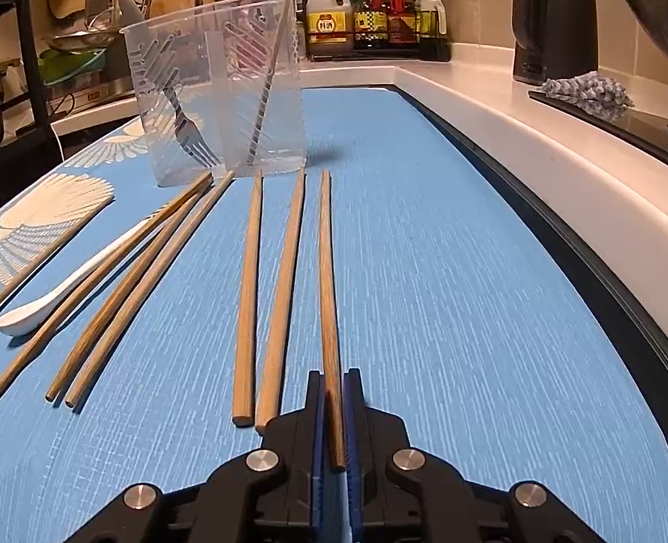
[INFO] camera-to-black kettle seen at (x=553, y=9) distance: 434 millimetres
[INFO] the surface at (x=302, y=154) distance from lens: 326 millimetres
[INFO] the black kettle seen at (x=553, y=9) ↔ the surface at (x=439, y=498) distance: 660 millimetres
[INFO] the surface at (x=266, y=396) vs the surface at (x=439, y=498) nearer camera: The surface at (x=439, y=498)
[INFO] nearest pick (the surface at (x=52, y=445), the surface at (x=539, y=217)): The surface at (x=52, y=445)
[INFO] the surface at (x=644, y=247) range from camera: 125 millimetres
